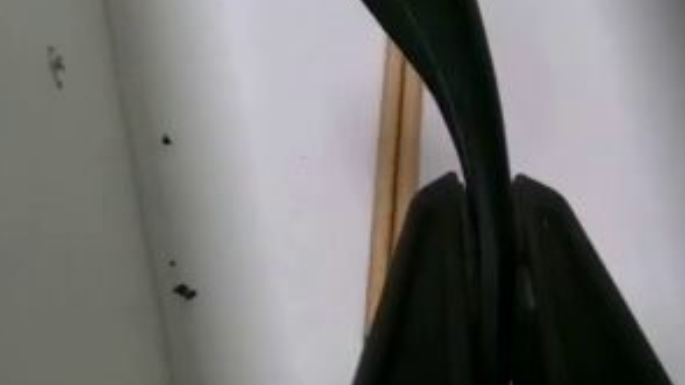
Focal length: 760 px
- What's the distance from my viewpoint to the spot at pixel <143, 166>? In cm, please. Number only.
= 24.4
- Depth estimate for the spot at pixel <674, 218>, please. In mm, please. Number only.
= 231
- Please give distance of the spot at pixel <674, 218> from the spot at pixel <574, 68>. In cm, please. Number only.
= 5.8
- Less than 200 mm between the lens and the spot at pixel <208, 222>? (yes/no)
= no
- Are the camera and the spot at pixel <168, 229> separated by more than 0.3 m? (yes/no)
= no
